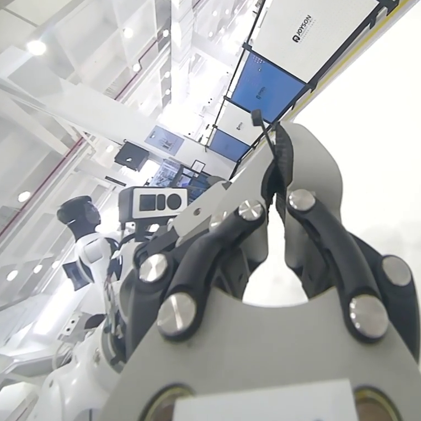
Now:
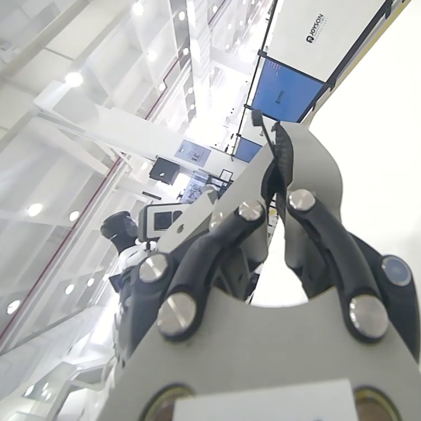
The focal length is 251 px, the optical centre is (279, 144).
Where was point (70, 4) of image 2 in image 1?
out of view
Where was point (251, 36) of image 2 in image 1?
[236, 27]
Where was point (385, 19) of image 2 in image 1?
[369, 29]
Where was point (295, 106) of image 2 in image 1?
[275, 103]
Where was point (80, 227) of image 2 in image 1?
[30, 209]
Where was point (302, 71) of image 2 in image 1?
[285, 69]
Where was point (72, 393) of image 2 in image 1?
[5, 388]
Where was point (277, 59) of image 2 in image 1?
[262, 54]
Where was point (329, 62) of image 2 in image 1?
[313, 64]
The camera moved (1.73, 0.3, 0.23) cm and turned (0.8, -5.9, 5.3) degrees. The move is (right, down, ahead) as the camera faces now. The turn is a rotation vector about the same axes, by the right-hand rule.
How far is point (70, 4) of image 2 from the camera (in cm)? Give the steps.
Same point in image 1: out of view, so can't triangulate
Depth ~ 488.4 cm
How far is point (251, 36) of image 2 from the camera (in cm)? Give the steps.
Same point in image 1: (236, 27)
Lens distortion: small
Corrected for the turn = (236, 27) rotated by (-0.8, 5.9, -5.3) degrees = (252, 36)
Parallax in x = 252 - 251 = 1 px, too small to triangulate
Depth ~ 733.4 cm
